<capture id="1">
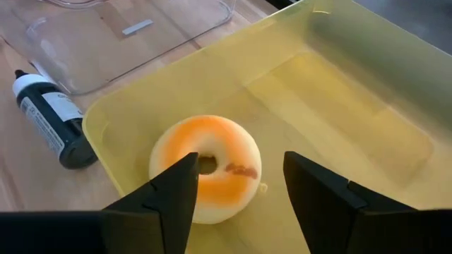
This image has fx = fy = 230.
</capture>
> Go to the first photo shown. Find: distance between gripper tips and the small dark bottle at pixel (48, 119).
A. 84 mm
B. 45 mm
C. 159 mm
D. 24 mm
C.
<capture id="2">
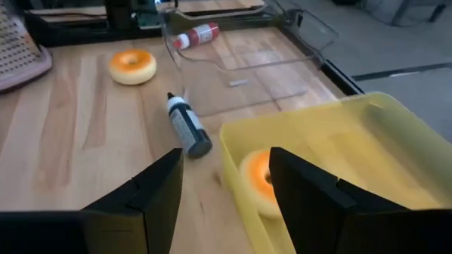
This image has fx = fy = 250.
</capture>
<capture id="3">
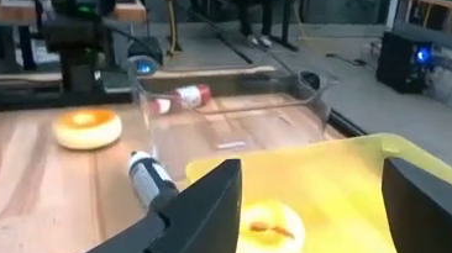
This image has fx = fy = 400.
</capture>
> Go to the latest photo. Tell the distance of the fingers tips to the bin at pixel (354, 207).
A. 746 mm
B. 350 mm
B.
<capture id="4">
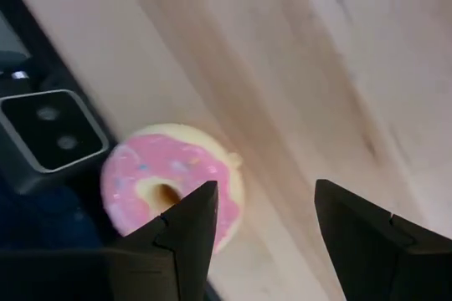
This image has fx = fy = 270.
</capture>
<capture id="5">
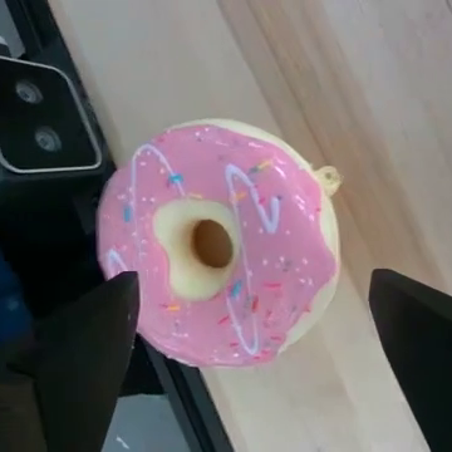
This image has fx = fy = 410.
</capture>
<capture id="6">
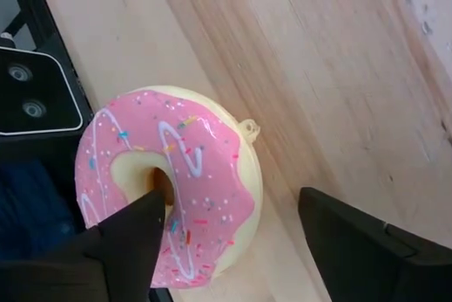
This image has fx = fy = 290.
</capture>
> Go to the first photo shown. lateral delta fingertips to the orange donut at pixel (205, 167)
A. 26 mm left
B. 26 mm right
A.
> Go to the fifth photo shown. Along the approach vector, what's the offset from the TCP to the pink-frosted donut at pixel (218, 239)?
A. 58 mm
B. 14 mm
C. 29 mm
C.
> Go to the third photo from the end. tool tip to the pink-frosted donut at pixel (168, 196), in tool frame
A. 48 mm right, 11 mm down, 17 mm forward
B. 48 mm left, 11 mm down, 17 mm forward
B.
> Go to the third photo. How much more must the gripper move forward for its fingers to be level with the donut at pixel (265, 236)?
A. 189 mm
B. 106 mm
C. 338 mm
A.
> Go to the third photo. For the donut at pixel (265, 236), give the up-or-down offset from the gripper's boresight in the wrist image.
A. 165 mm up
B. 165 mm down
B.
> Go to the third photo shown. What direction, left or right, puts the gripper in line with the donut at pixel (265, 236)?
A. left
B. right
A.
